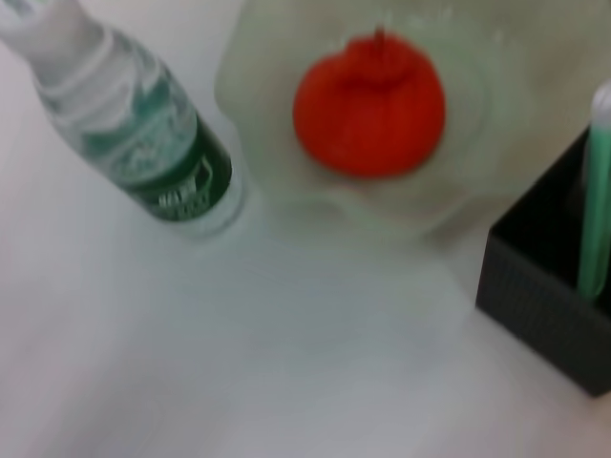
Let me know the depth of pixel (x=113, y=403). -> ~32.9 centimeters
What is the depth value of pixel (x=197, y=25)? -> ~43.0 centimeters
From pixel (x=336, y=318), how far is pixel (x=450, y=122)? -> ~13.6 centimeters
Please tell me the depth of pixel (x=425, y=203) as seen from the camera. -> ~33.5 centimeters
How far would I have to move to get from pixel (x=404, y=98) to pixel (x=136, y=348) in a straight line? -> ~20.7 centimeters
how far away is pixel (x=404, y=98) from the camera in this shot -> ~30.6 centimeters
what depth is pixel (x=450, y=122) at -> ~34.9 centimeters
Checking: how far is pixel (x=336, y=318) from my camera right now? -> ~32.1 centimeters
